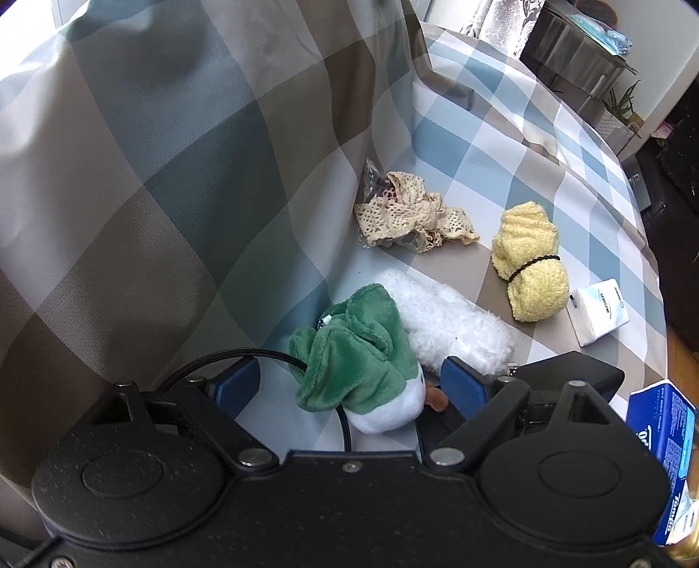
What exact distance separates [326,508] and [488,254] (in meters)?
0.26

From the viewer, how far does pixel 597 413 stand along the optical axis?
0.07m

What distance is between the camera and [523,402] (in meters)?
0.08

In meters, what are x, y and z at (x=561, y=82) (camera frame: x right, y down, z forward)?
(0.575, -0.557, 0.630)

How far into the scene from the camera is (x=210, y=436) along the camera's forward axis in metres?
0.07

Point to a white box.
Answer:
(599, 310)

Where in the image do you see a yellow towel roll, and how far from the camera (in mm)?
(530, 261), 224 mm

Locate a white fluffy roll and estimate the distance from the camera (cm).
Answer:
(445, 323), 19.1 cm

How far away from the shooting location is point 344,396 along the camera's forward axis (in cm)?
14.8

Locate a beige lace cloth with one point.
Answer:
(410, 214)

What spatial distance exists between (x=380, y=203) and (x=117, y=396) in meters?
0.20

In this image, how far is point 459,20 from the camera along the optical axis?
80.7 cm

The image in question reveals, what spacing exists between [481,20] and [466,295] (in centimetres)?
83.4

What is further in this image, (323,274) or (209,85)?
(323,274)

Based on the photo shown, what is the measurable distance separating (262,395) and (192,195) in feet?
0.41

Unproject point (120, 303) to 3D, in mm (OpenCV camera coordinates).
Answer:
(-79, 7, 91)

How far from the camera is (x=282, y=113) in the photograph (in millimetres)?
138

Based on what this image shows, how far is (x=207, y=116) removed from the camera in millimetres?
105

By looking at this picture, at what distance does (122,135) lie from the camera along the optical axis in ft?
0.26

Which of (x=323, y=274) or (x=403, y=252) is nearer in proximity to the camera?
(x=323, y=274)

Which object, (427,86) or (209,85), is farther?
(427,86)
